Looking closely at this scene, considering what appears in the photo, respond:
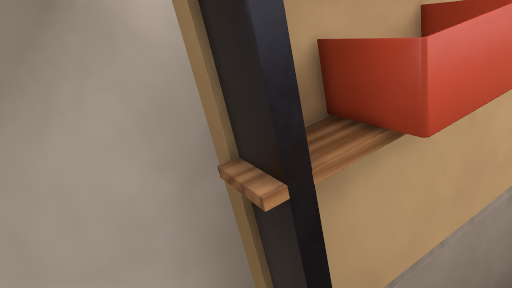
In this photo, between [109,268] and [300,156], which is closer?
[300,156]

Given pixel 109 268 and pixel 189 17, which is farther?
pixel 109 268

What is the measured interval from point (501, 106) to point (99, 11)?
1.340 metres

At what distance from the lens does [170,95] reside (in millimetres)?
774

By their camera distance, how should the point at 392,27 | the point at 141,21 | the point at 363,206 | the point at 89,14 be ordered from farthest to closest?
the point at 363,206 → the point at 392,27 → the point at 141,21 → the point at 89,14

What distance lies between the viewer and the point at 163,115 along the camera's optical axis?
0.777m

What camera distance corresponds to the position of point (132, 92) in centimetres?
73.1

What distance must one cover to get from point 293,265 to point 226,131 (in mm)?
306

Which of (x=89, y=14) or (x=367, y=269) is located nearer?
(x=89, y=14)

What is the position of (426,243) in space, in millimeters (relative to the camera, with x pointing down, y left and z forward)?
(352, -604, 1219)

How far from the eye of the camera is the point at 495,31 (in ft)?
2.105

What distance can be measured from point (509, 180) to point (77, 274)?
1.616m

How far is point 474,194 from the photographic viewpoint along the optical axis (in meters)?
1.314

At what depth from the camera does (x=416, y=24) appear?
2.993ft

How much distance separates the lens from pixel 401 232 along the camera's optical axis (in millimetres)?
1120

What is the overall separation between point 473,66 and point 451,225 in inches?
33.55

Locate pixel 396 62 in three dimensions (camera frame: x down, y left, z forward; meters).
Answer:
(-0.143, -0.247, 0.605)

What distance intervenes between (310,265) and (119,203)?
438 millimetres

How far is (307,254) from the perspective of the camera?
0.660 meters

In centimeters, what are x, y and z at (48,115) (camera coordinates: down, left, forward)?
(-5.5, 39.9, 66.2)

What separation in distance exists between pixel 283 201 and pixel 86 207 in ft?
1.437

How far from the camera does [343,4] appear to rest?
30.39 inches

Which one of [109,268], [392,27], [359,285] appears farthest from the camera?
[359,285]
